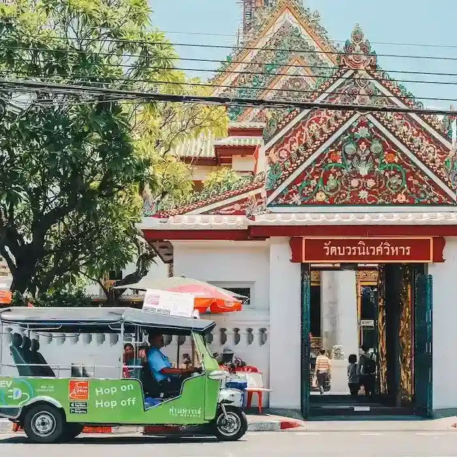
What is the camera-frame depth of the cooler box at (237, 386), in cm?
1584.4
